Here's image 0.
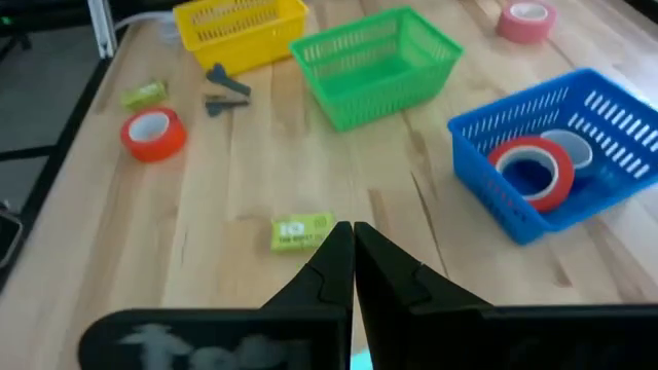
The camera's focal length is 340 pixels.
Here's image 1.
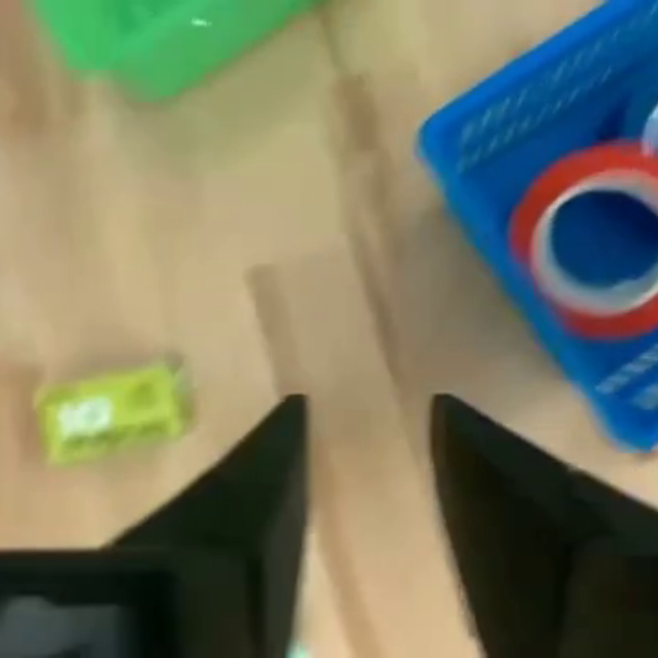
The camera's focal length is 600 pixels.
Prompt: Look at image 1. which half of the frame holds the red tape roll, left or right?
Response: right

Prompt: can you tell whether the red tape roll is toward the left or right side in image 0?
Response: left

